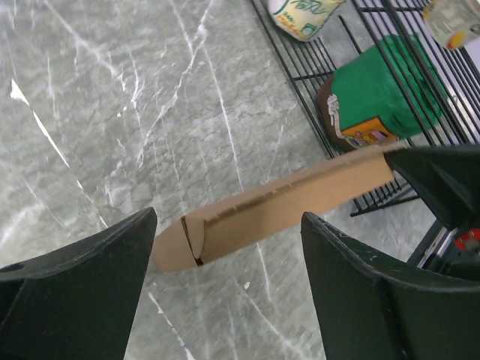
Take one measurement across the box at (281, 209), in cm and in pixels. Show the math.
Physical size ≈ 3.4 cm
Edge pixels: (270, 182), (289, 226)
Size in pixels = sqrt((289 - 270)^2 + (226 - 182)^2) = 48 px
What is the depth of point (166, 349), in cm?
26.4
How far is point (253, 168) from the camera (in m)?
0.361
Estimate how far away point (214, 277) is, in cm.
30.1
